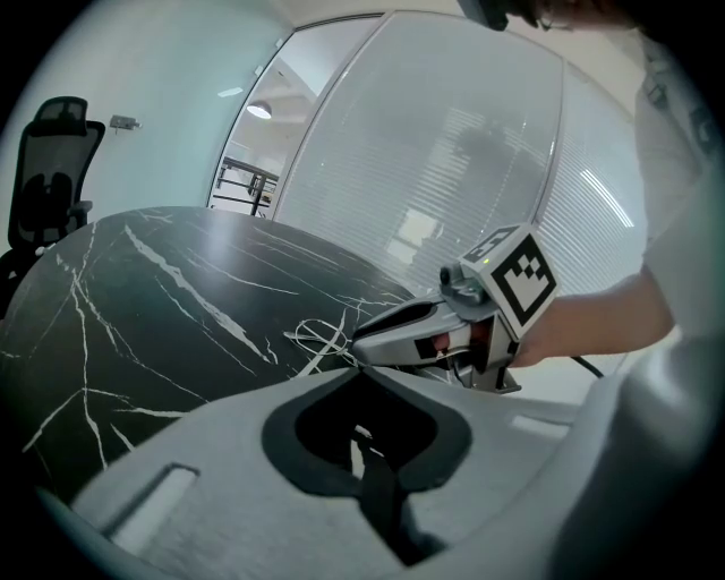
* **the spot at (x=331, y=198) distance from lens:** 0.728 m
* **depth at the spot at (x=237, y=315):** 0.159 m
* **real distance the spot at (x=426, y=249) to the spot at (x=237, y=315):** 0.650 m
* **estimated depth of the spot at (x=252, y=171):** 1.563 m
* **spatial distance the spot at (x=252, y=171) to the spot at (x=425, y=267):** 2.179 m
* **camera depth of the spot at (x=437, y=265):** 0.643 m
* **the spot at (x=426, y=249) distance to camera:** 0.646 m
* **camera-to-spot at (x=425, y=267) distance:** 0.660 m
